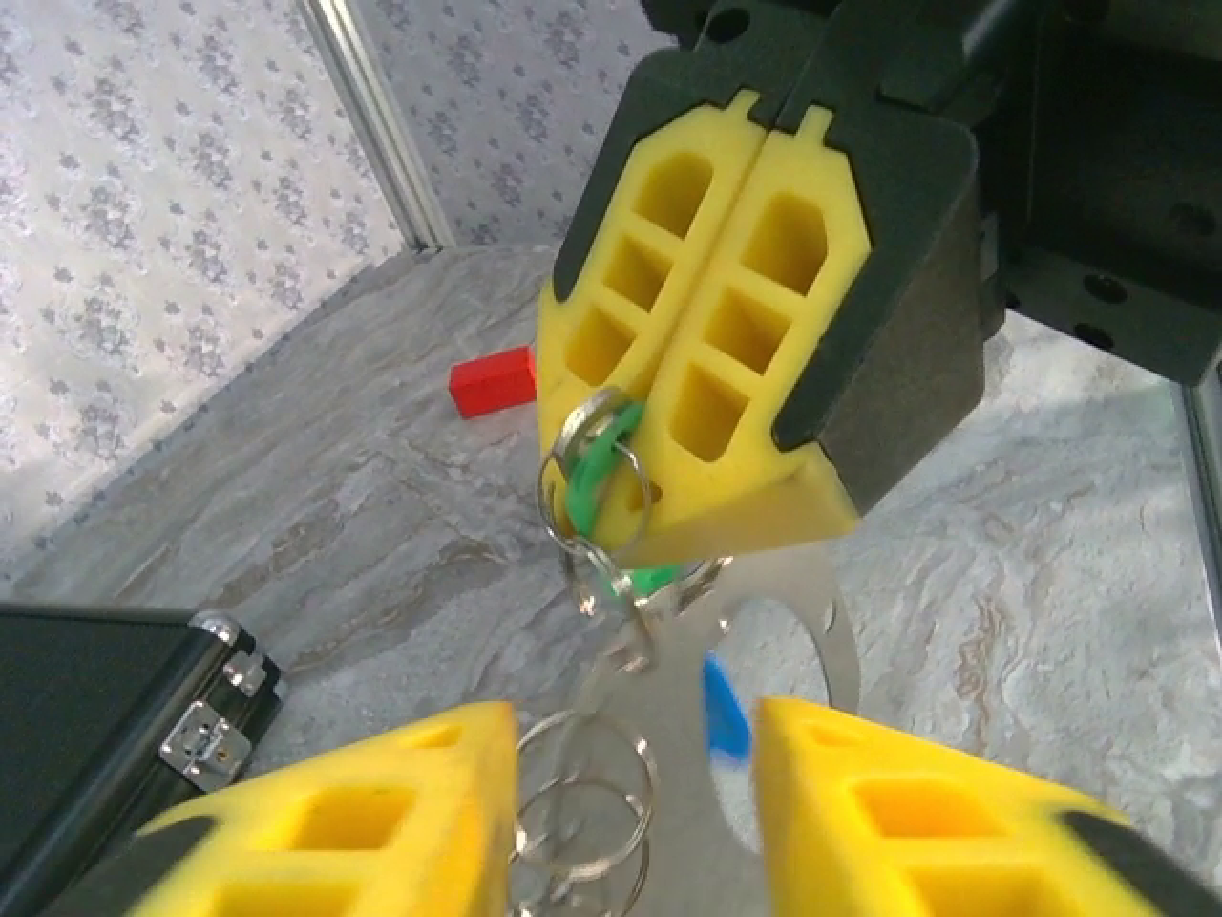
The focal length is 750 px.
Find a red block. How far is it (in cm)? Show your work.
Pixel: (489, 383)
Edges: (486, 356), (500, 407)
Apparent size = sqrt((500 - 486)^2 + (407 - 356)^2) = 53 px
Actual size: about 3.8 cm
Distance from the camera = focal length * actual size / apparent size = 750 * 3.8 / 53 = 53.8 cm
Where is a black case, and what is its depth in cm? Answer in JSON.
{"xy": [138, 711], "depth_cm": 30.6}
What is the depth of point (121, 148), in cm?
60.5
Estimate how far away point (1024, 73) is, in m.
0.088
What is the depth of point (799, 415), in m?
0.089
